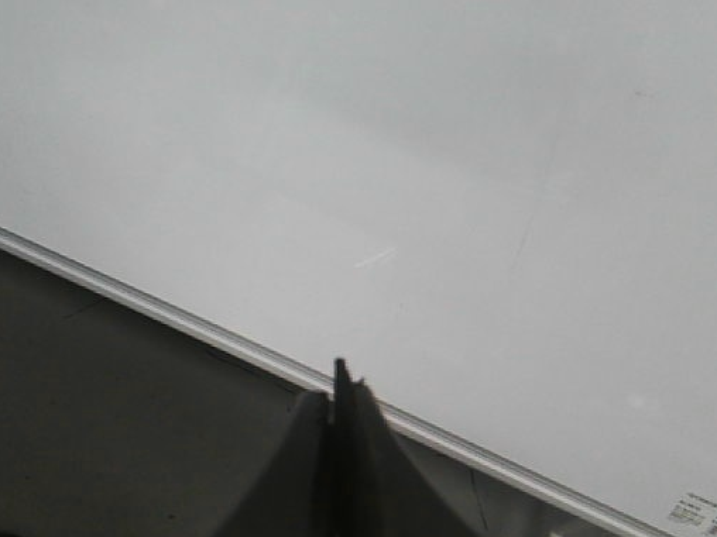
(1) Is pixel (446, 413) further away from the camera than pixel (505, 157)?
Solution: Yep
(2) what is distance of the small printed sticker seen at (714, 520) to the camera
Roughly is fine.
Solution: 0.44 m
(3) hey which is further back, pixel (233, 286) or pixel (141, 491)
Solution: Pixel (141, 491)
(4) camera to pixel (610, 217) distance pls
Roughly is fine.
Solution: 0.38 m
(5) Find which of pixel (534, 386) and pixel (131, 350) lies farther from the camera.
Solution: Pixel (131, 350)
(6) Quick check: how far is pixel (131, 350) from the small printed sticker seen at (714, 520)? Roughly is fine.
Solution: 0.97 m
